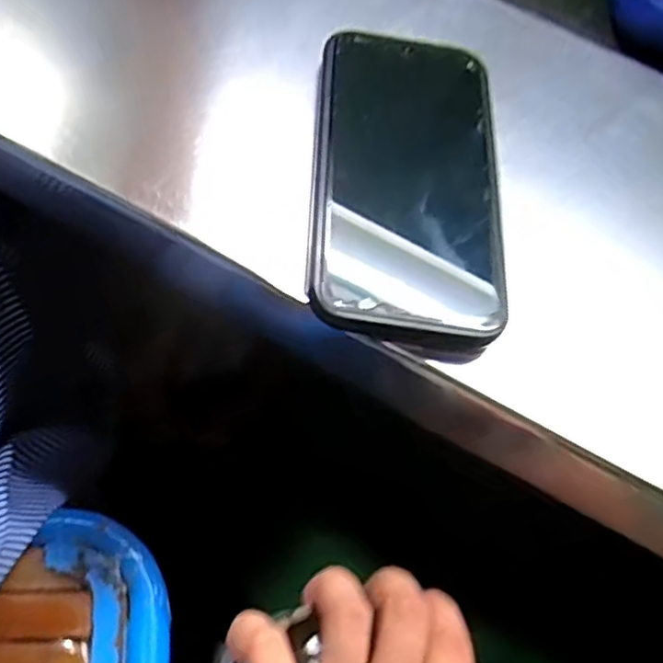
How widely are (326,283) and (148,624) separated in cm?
19.6

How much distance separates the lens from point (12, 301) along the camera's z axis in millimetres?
349

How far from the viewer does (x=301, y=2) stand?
15.35 inches

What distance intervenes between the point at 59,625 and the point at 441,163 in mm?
282

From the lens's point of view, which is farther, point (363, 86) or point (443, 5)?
point (443, 5)

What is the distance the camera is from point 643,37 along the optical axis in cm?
42.8

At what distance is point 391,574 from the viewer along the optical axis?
264 mm

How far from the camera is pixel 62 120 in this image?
524 mm

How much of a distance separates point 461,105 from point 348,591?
223mm

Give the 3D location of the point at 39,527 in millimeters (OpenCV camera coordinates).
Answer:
(-150, 100, 327)

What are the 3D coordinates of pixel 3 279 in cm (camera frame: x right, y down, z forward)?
(-16.9, -2.7, 33.5)

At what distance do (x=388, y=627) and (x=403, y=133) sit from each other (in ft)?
0.680

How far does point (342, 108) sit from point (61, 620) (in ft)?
0.903

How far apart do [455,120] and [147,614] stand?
0.278 metres

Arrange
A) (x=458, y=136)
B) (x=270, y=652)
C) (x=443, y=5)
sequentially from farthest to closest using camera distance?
(x=443, y=5) → (x=458, y=136) → (x=270, y=652)

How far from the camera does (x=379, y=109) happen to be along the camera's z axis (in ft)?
1.042

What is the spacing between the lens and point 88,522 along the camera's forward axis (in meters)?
0.335

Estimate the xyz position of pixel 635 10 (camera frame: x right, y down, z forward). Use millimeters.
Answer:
(169, -179, 424)

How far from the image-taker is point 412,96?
0.327 m

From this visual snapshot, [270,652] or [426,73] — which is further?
[426,73]

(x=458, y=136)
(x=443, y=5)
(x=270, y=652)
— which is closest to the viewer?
(x=270, y=652)

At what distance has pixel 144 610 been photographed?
32.4 cm
